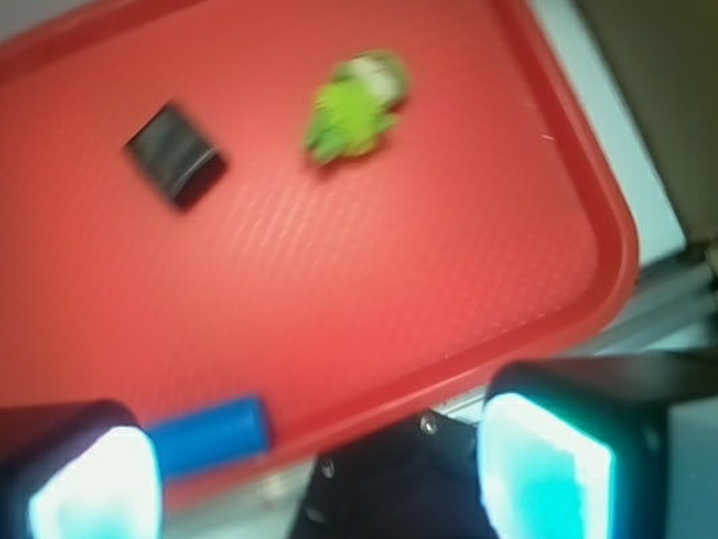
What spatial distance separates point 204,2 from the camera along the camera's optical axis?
27.2cm

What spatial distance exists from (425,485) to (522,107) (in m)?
0.23

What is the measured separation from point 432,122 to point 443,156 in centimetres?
2.2

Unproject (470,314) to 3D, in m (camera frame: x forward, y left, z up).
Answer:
(0.268, -0.066, -0.026)

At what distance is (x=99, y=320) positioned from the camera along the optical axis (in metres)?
0.25

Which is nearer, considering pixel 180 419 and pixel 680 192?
pixel 180 419

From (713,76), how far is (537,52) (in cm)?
9.7

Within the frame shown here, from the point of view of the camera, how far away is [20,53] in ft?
0.83

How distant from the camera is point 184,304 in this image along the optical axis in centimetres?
25.4

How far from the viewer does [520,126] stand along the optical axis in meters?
0.28

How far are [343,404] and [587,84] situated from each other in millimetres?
258

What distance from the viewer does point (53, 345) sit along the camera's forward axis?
24.6 cm

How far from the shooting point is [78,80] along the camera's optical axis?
0.856 feet

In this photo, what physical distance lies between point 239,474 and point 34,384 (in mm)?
135

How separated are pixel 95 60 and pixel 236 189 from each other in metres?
0.13

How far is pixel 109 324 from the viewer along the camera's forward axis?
0.25 m

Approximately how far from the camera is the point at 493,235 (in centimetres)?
27.4

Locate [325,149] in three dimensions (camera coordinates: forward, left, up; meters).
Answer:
(0.247, 0.018, 0.067)

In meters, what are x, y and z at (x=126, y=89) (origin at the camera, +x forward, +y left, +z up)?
(0.263, 0.145, 0.113)
